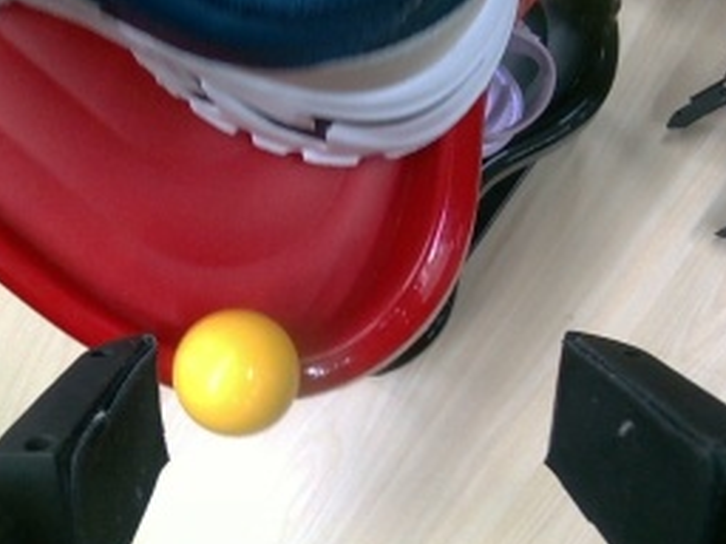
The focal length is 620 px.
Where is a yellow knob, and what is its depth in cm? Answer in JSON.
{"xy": [236, 372], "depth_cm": 14.1}
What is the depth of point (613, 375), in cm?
8.5
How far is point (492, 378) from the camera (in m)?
0.47
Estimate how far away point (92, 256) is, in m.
0.17
